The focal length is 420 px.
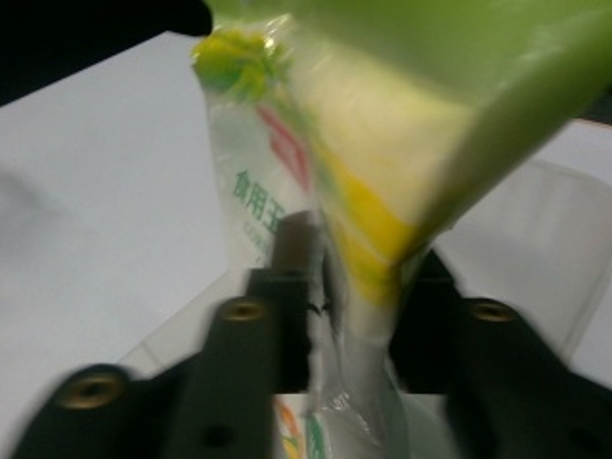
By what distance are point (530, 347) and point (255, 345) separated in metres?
0.043

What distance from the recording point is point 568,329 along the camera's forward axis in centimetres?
22.6

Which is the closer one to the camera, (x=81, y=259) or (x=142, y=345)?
(x=142, y=345)

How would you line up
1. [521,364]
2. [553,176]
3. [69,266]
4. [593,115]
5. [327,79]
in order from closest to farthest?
[521,364], [327,79], [553,176], [69,266], [593,115]

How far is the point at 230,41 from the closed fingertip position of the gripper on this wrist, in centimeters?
7.0

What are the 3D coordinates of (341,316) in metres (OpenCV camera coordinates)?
(0.007, 0.017, 0.081)

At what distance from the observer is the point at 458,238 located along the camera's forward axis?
24.6 cm

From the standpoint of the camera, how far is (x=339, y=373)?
0.084m

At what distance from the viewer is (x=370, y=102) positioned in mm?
73

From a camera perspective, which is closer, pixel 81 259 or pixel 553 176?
pixel 553 176

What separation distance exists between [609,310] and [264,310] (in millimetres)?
238

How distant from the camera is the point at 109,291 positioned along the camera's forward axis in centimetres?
29.3

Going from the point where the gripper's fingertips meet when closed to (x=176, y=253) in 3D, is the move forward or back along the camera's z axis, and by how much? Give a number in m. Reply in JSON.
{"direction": "forward", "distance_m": 0.199}

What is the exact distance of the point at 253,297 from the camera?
0.253 ft

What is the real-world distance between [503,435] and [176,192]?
35.2cm

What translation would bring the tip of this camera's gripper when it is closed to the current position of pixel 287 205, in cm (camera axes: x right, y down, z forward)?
(-1.3, -1.3, 0.7)

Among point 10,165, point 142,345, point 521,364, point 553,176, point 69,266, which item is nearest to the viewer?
point 521,364

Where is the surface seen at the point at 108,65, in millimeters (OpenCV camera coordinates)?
(-302, -249, 626)

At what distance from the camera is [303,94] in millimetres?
86

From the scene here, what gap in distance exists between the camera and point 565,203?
19.0 cm

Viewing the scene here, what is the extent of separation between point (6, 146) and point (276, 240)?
20.79 inches

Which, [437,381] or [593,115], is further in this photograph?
[593,115]

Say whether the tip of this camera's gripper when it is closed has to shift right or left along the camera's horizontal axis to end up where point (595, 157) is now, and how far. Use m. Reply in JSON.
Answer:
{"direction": "right", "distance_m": 0.216}

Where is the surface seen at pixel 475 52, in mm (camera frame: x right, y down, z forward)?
(25, -26, 61)

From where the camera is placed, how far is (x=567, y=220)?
19.7 cm

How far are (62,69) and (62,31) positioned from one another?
62 millimetres

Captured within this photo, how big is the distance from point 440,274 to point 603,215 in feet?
0.497
